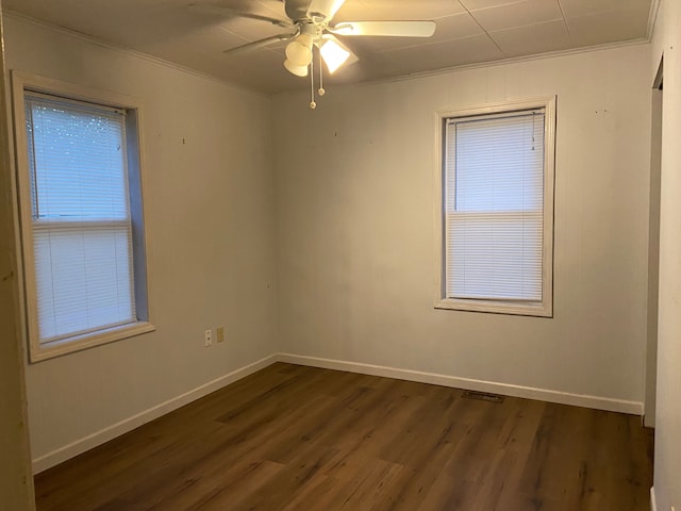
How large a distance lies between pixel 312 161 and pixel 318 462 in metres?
2.52

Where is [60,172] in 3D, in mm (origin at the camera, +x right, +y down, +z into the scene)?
(-1609, -473, 2893)

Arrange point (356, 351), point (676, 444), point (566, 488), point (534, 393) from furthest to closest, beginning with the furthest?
point (356, 351) → point (534, 393) → point (566, 488) → point (676, 444)

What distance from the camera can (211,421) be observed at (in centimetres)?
343

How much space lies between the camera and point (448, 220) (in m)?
3.93

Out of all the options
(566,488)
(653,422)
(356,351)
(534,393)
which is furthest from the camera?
(356,351)

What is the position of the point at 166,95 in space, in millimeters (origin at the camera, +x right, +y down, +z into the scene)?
(-1210, -1113, 3504)

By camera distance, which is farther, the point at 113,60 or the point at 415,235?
the point at 415,235

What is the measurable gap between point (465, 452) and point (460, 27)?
2485mm

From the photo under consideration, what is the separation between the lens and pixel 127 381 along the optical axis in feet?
10.7

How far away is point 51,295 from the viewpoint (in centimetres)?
286

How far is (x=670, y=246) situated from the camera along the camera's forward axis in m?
1.87

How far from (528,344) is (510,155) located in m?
1.38

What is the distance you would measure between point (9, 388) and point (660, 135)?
3595 mm

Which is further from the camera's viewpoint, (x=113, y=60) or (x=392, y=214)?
(x=392, y=214)

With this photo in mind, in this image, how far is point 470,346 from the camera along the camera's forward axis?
12.7 feet

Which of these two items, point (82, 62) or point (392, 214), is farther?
point (392, 214)

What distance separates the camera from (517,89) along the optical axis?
3.58 m

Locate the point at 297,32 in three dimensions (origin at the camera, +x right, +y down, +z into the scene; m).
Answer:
(-0.22, -1.14, 2.57)

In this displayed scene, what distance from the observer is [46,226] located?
282 centimetres

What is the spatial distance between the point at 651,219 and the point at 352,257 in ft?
7.16

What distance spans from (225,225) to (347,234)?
1.02 metres

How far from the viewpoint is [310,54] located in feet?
8.23
